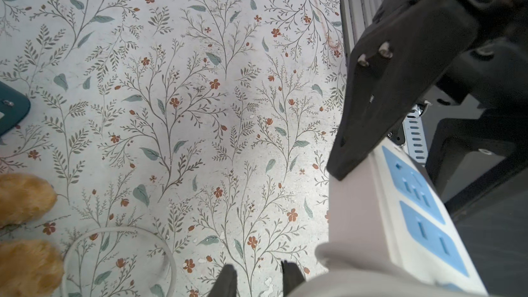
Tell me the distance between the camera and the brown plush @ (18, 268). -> around 9.5 in
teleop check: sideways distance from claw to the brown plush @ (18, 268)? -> left 11.0 in
